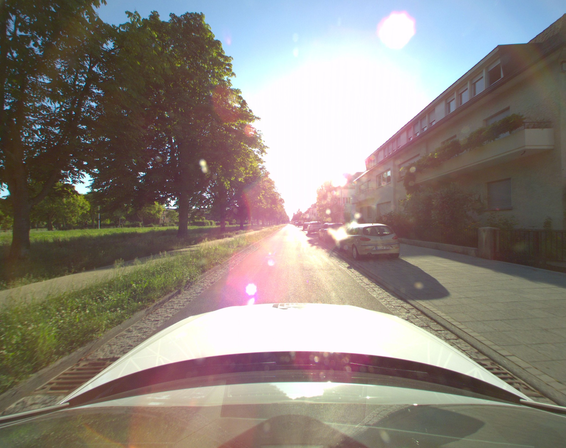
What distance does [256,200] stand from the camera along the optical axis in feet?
110

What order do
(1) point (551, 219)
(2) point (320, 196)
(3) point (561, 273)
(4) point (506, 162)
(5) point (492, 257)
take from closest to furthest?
(3) point (561, 273) < (5) point (492, 257) < (1) point (551, 219) < (4) point (506, 162) < (2) point (320, 196)

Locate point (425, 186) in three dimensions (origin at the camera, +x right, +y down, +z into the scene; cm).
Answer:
(981, -251, 1501)

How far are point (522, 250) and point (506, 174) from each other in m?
4.33

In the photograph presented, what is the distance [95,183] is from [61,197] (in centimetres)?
483

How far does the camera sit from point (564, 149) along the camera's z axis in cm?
761

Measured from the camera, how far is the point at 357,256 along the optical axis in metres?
8.29

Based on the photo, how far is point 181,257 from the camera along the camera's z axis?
6979 millimetres

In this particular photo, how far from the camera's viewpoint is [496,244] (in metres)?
7.96

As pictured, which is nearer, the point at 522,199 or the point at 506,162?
the point at 522,199

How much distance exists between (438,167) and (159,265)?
14788 mm

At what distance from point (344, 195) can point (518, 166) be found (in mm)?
31314

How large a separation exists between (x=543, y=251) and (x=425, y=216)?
484 centimetres

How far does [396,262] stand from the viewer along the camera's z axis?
7.33 meters

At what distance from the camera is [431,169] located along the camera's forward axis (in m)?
13.0

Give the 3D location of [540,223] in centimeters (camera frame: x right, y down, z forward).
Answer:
(990, 1, 828)

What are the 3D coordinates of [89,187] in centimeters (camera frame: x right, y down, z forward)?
(-1320, -231, 1415)

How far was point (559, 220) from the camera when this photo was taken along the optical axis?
7680 millimetres

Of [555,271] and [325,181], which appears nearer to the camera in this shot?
[555,271]

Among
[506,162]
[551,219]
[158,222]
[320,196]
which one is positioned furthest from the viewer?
[158,222]

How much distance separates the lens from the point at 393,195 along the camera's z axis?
63.2ft

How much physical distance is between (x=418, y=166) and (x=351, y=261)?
963 cm
